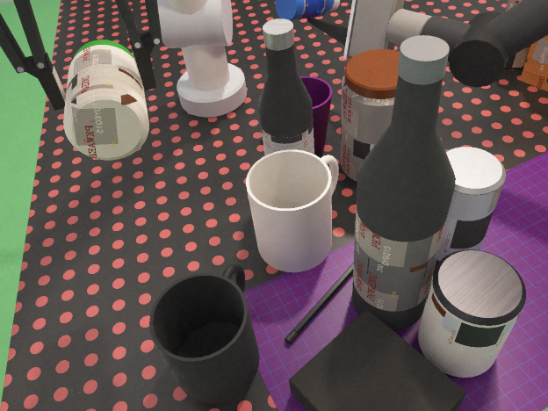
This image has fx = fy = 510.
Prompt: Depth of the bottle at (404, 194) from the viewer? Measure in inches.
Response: About 14.7 inches from the camera.

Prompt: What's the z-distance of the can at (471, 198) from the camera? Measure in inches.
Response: The camera is 18.8 inches from the can at (471, 198).

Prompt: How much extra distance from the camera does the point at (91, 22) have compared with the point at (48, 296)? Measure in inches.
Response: Estimated 17.2 inches.

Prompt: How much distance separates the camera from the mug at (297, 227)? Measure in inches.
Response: About 20.3 inches from the camera.

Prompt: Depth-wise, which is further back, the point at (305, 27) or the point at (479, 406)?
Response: The more distant is the point at (305, 27).

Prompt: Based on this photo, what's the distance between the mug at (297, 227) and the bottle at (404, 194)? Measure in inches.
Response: 6.4 inches or so.

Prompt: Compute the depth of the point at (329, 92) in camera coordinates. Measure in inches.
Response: It's roughly 25.7 inches from the lens.

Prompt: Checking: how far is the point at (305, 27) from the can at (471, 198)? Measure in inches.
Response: ~22.5 inches

